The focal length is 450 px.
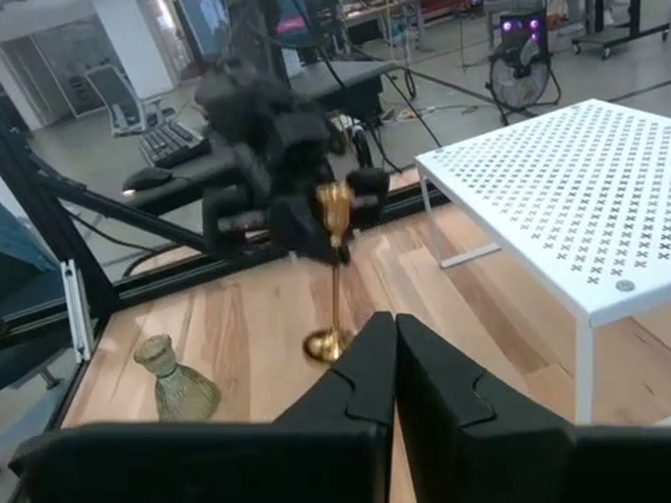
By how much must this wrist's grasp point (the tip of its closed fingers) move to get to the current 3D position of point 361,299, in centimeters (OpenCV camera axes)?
(1.9, 4.2, 47.1)

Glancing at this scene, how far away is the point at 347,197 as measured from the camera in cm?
42.2

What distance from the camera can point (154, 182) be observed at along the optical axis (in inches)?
40.66

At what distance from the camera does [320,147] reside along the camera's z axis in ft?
1.384

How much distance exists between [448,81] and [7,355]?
13.487ft

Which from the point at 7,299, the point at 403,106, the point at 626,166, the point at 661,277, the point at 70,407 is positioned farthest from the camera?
the point at 403,106

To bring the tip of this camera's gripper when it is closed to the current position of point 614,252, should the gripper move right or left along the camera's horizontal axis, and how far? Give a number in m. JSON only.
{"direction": "right", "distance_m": 0.167}

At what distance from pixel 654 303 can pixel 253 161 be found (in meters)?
0.344

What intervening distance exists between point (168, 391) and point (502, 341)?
1.136 ft

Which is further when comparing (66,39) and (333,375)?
(66,39)

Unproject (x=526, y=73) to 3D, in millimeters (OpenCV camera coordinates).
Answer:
(1505, -1404, 3505)

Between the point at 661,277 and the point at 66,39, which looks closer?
the point at 661,277

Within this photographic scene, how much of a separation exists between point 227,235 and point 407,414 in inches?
14.20

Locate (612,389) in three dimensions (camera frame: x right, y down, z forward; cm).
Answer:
(23.5, 11.6, 37.1)

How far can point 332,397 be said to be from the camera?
2.54 inches

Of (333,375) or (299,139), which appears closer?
(333,375)

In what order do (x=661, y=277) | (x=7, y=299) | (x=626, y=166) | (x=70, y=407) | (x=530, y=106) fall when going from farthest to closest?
(x=530, y=106), (x=7, y=299), (x=70, y=407), (x=626, y=166), (x=661, y=277)

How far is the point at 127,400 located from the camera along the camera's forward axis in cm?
54.0

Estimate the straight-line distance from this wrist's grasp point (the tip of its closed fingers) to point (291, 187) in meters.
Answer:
0.324

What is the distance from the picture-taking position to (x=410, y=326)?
0.306 feet

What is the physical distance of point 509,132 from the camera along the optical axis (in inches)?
20.23

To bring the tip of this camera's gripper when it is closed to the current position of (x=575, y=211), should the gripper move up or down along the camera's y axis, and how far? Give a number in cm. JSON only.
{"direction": "up", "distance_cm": 5.0}

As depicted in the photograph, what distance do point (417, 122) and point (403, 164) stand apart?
81.5 centimetres

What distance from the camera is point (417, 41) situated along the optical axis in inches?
187.12

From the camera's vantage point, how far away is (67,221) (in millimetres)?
668

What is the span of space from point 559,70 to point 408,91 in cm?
137.4

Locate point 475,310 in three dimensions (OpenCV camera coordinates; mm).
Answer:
(158, 66, 501)
